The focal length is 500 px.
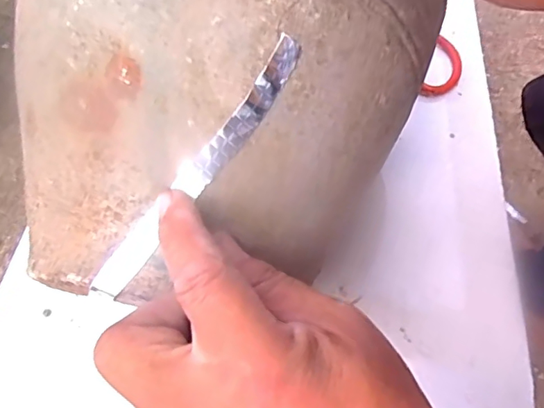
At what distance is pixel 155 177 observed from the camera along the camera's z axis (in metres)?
0.203

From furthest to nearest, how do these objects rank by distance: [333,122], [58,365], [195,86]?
[58,365] → [333,122] → [195,86]

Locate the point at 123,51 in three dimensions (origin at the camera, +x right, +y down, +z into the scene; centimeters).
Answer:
(-6.0, -6.2, 20.0)

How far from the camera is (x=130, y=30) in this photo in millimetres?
200

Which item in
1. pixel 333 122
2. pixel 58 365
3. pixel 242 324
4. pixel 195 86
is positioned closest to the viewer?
pixel 242 324

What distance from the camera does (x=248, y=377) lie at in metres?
0.153

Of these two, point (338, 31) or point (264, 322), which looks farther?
point (338, 31)

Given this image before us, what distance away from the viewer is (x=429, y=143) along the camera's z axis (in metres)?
0.420

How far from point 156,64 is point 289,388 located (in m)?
0.133

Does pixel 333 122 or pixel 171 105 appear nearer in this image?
pixel 171 105

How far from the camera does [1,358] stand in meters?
0.347

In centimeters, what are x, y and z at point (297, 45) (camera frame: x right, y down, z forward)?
(1.1, -6.7, 20.8)

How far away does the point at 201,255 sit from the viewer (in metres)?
0.173

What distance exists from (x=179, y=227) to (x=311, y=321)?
2.36 inches

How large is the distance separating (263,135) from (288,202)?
32mm

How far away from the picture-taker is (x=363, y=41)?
0.227 meters

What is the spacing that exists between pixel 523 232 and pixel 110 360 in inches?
29.23

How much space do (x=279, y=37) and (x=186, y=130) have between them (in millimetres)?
54

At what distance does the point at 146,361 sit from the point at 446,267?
26.0 centimetres

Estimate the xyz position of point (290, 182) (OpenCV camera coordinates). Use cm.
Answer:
(0.8, -0.9, 21.8)

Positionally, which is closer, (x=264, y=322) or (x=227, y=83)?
(x=264, y=322)

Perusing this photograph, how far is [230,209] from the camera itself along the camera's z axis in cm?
21.1

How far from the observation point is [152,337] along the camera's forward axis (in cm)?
17.2
